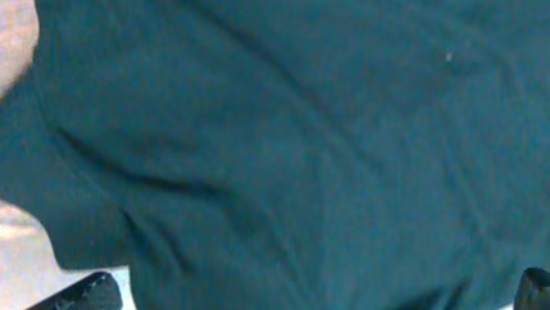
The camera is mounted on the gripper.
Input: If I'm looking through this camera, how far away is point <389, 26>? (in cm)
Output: The camera is 31.5 centimeters from point <389, 26>.
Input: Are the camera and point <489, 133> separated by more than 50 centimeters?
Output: no
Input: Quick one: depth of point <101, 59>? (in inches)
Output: 11.9 inches from the camera.
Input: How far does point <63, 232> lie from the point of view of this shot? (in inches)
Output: It's roughly 12.5 inches from the lens.
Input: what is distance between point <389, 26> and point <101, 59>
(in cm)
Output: approx 21.3 centimeters
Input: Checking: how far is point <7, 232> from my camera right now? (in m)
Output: Depth: 0.316 meters.
